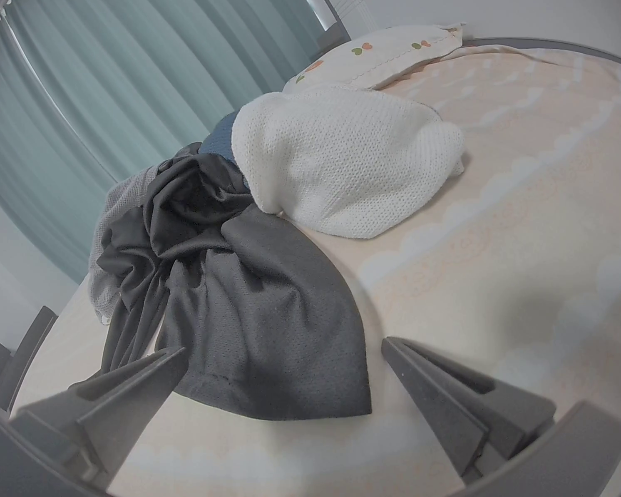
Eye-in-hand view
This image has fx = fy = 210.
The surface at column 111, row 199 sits 23 cm from the camera.
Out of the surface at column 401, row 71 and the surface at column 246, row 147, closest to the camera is the surface at column 246, row 147.
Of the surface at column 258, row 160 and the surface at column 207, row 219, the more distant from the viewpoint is the surface at column 207, row 219.
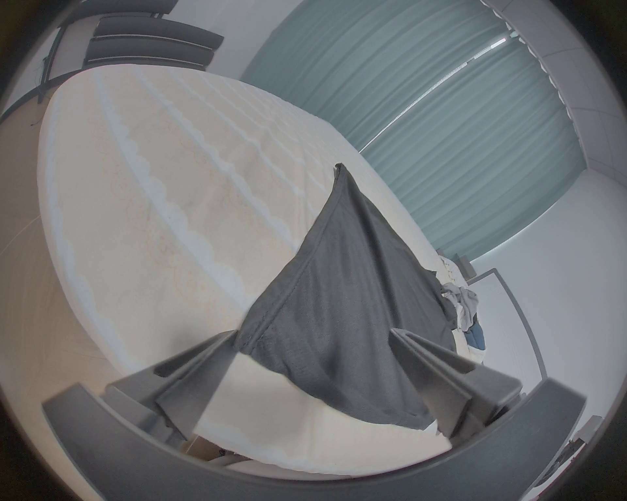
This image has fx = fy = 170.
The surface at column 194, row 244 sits 10 cm from the camera.
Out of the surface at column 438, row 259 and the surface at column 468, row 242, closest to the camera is the surface at column 438, row 259.
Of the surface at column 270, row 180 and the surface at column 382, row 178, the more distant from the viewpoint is the surface at column 382, row 178.
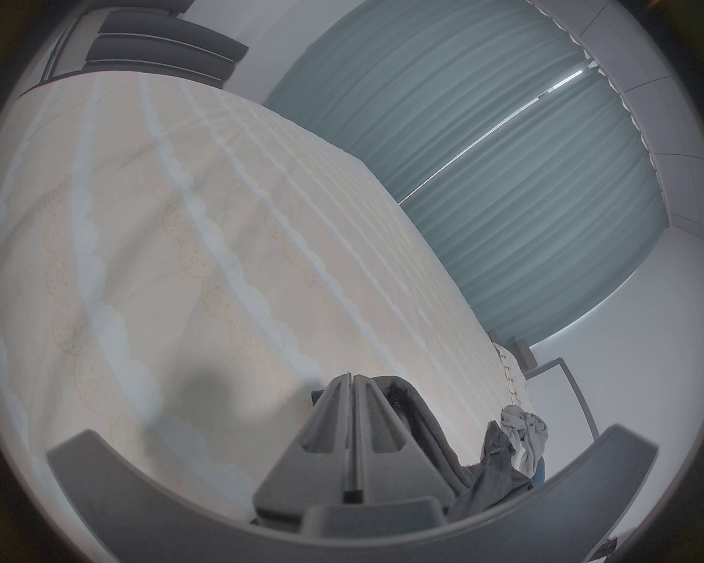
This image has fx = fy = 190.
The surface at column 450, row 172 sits 109 cm from the camera.
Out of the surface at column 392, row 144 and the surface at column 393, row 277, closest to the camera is the surface at column 393, row 277.
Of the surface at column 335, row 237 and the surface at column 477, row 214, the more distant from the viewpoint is the surface at column 477, row 214.
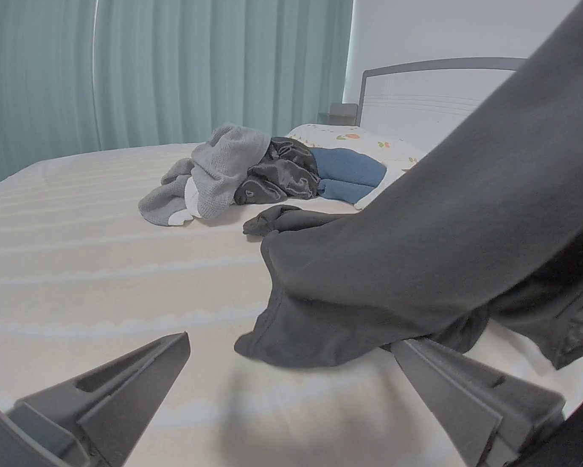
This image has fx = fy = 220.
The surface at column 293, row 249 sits 17 cm from the camera.
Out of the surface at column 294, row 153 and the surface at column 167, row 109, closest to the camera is the surface at column 294, row 153.
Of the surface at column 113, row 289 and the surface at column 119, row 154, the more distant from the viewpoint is the surface at column 119, row 154.
